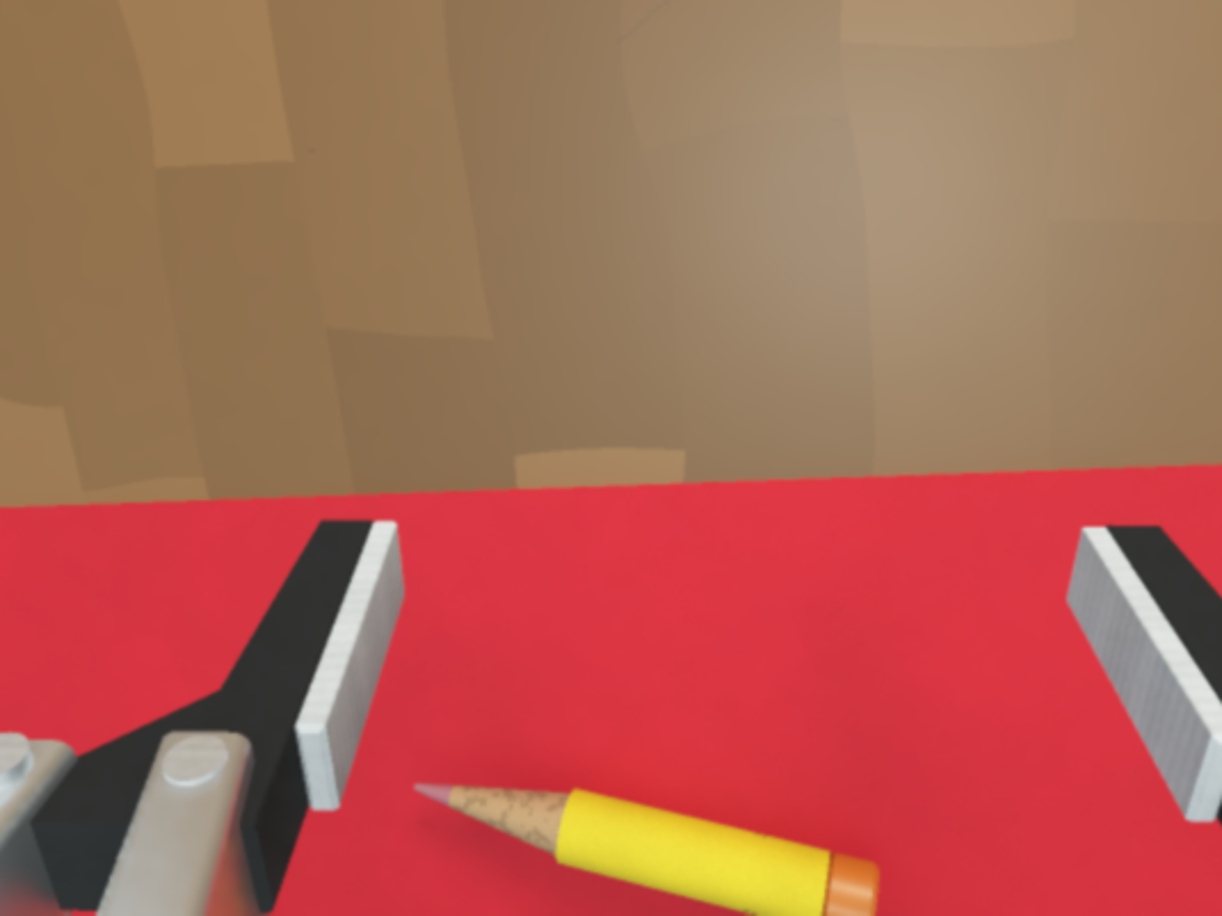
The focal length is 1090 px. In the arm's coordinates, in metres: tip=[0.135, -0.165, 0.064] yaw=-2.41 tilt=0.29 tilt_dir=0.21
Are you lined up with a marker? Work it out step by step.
Marker: pixel (674, 850)
Where the gripper would land: (816, 337)
Gap right in the image: about -0.021 m
Gap up in the image: about -0.106 m
Image right, in the arm's axes = (cos(yaw), sin(yaw)) = (cos(-2.41), sin(-2.41)) = (-0.744, -0.668)
Image up, in the arm's axes = (-sin(yaw), cos(yaw)) = (0.668, -0.744)
Move = gap right * image right + gap up * image up = -0.021 * (-0.744, -0.668) + (-0.106) * (0.668, -0.744) = (-0.055, 0.093) m
New position = tip + move = (0.135, -0.165) + (-0.055, 0.093) = (0.080, -0.072) m
Distance to move = sqrt((-0.055)^2 + 0.093^2) = 0.108 m
Lined up (within 0.02 m)? 0.108 >= 0.02, so no
